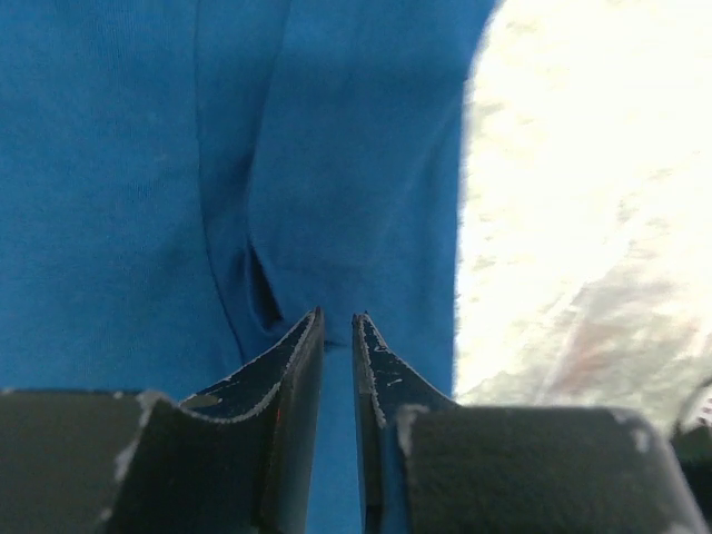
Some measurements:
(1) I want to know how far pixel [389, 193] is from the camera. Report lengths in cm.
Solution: About 18.7 cm
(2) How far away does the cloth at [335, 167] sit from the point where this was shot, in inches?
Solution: About 6.8 in
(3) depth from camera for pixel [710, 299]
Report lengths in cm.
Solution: About 39.2 cm
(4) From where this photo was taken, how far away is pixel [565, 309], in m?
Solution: About 0.289 m
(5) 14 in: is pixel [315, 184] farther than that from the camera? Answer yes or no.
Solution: No
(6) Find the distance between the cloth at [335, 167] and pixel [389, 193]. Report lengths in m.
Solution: About 0.028 m
